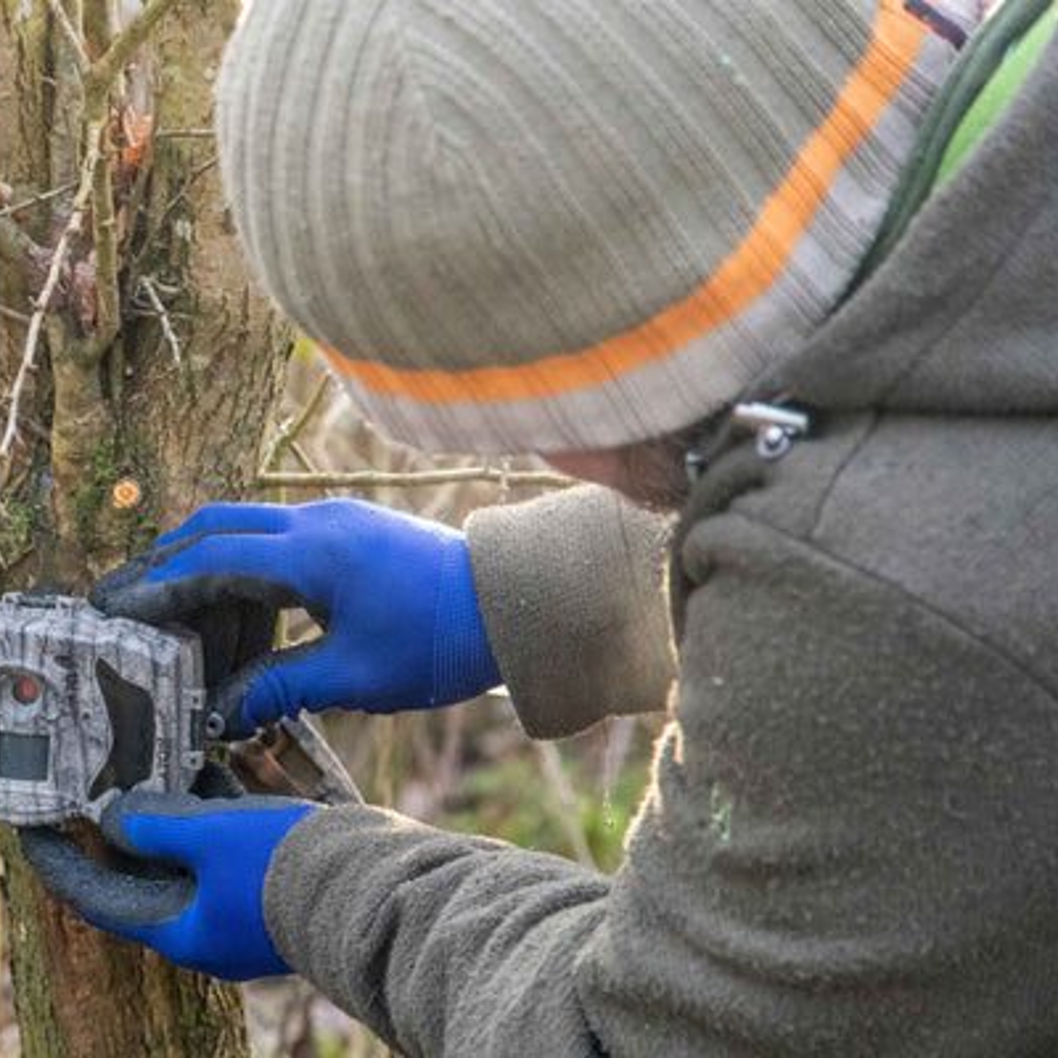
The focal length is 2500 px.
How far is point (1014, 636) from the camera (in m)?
0.83
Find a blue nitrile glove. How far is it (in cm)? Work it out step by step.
Location: (342, 585)
Edge pixels: (93, 585), (485, 633)
Span in the image = sqrt((485 - 93)**2 + (633 - 585)**2) = 395 px
Physical span ~ 18.3 cm
Depth = focal length * physical span / span in the image = 2500 * 18.3 / 395 = 115.8 cm
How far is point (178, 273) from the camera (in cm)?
111.7
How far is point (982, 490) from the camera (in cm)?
83.6
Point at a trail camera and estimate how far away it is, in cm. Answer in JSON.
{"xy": [9, 654], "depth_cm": 107.0}
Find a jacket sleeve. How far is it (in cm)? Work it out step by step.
Location: (575, 607)
Edge pixels: (551, 495), (601, 718)
Span in the image = sqrt((601 - 551)**2 + (718 - 495)**2) = 229 px
Physical span ~ 10.7 cm
Depth = focal length * physical span / span in the image = 2500 * 10.7 / 229 = 116.8 cm
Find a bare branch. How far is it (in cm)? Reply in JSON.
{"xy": [46, 302], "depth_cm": 105.9}
